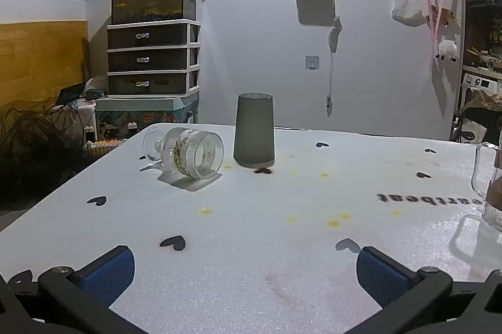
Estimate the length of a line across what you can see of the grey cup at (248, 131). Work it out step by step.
Actual size ≈ 7.0 cm
Endpoints: (234, 131), (274, 131)
Apparent size = 274 - 234 = 40 px
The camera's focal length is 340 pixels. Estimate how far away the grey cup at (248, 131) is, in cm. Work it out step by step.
Depth = focal length · actual size / apparent size = 340 · 7.0 / 40 = 59.5 cm
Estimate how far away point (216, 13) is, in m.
1.28
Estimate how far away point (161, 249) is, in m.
0.35
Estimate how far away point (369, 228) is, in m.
0.40
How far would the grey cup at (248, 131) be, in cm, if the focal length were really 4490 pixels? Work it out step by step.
Depth = focal length · actual size / apparent size = 4490 · 7.0 / 40 = 785.8 cm
